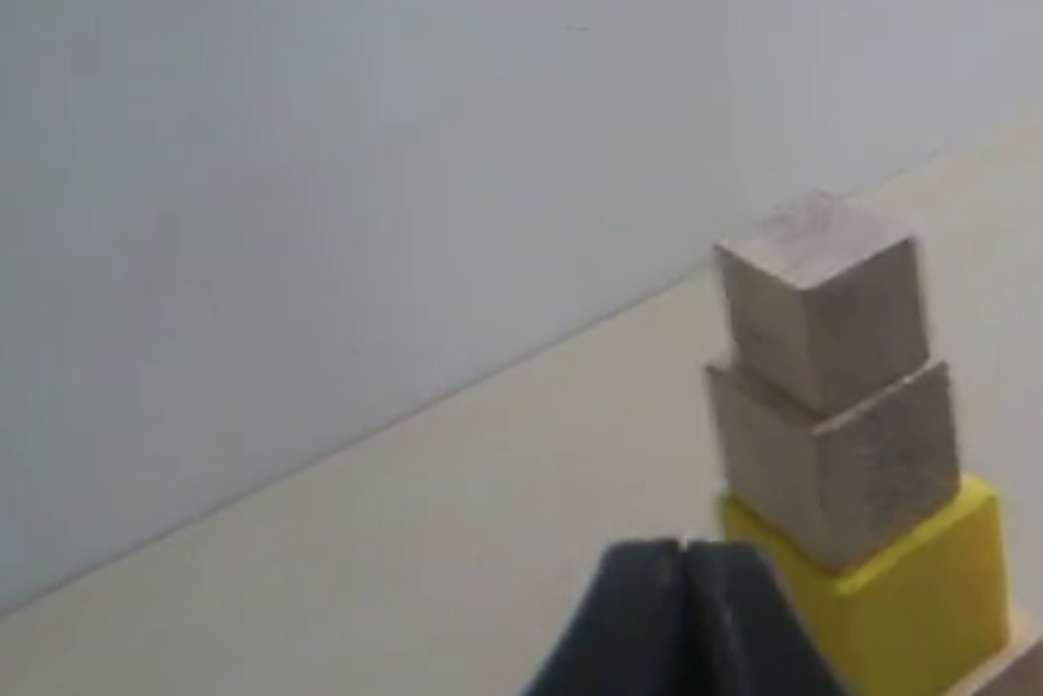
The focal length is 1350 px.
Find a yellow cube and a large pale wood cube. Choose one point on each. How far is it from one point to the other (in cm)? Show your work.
Yellow cube: at (903, 625), depth: about 38.7 cm
Large pale wood cube: at (826, 280), depth: about 33.5 cm
Difference across the image: about 10.2 cm
Depth difference = 38.7 - 33.5 = 5.2 cm
Total distance = sqrt(difference across the image^2 + depth difference^2) = sqrt(10.2^2 + 5.2^2) = 11.4 cm
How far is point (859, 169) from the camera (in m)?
0.82
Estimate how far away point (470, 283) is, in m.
0.69
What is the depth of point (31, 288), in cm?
57.4
